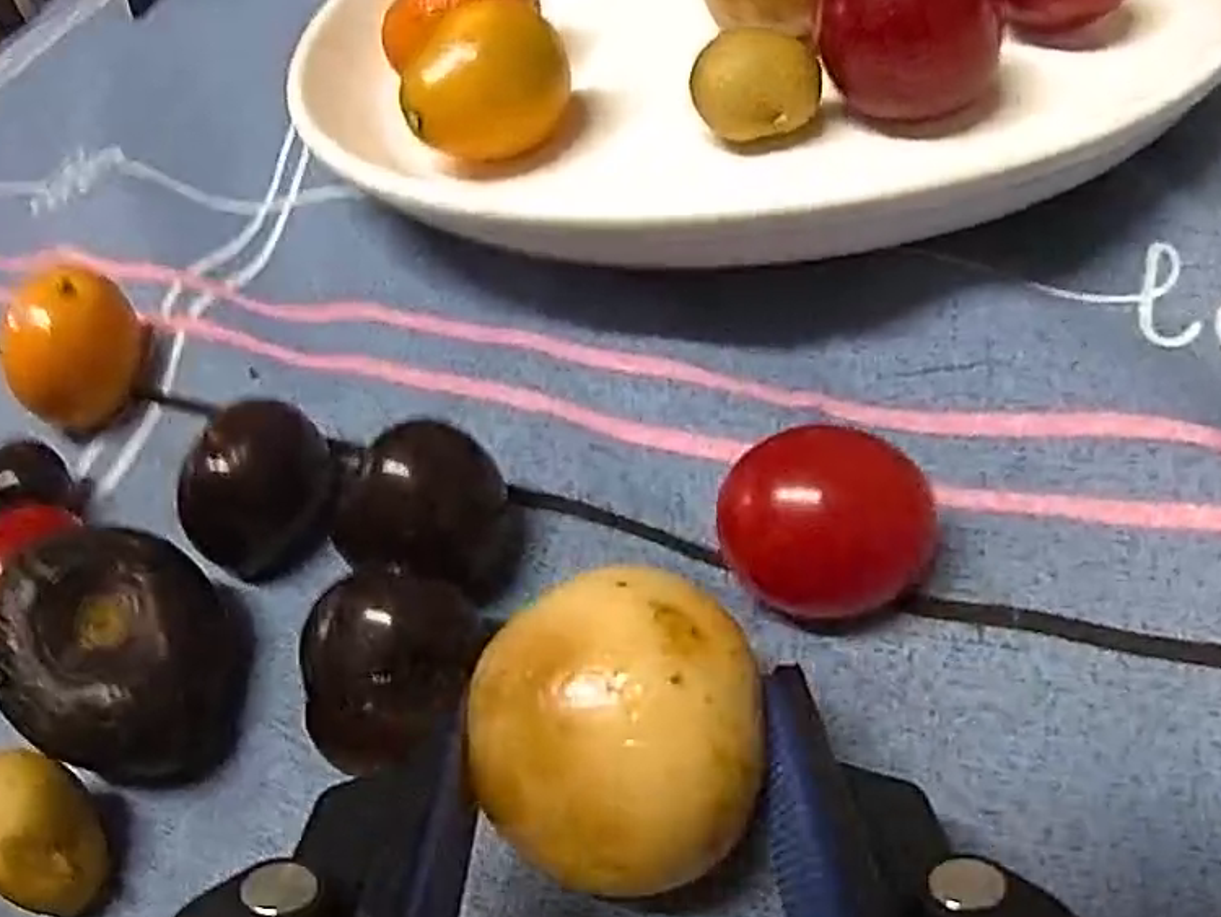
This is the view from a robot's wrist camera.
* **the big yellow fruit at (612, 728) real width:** 3.5 centimeters
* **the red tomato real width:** 3.1 centimeters
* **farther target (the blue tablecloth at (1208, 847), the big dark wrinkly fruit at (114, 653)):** the big dark wrinkly fruit
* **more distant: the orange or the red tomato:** the orange
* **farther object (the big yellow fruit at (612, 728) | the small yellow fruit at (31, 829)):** the small yellow fruit
